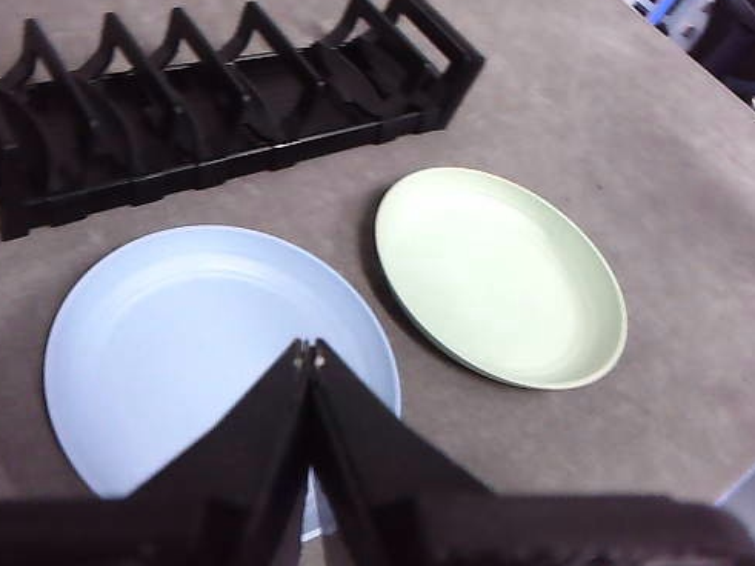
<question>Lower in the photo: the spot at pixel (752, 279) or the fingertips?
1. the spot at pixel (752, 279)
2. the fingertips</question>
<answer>2. the fingertips</answer>
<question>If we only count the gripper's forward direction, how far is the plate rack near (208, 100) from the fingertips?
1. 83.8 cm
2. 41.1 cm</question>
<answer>2. 41.1 cm</answer>
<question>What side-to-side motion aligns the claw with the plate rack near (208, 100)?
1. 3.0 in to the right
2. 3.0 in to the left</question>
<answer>2. 3.0 in to the left</answer>
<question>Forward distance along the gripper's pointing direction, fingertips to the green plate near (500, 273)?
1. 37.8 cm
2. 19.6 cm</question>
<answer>1. 37.8 cm</answer>
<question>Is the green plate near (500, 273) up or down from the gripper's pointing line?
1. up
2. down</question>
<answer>2. down</answer>
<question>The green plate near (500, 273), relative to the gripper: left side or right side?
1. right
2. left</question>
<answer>1. right</answer>
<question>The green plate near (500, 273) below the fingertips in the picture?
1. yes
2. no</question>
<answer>2. no</answer>
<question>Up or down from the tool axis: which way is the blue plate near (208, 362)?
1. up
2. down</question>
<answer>2. down</answer>
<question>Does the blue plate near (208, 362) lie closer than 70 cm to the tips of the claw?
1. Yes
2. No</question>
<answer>1. Yes</answer>
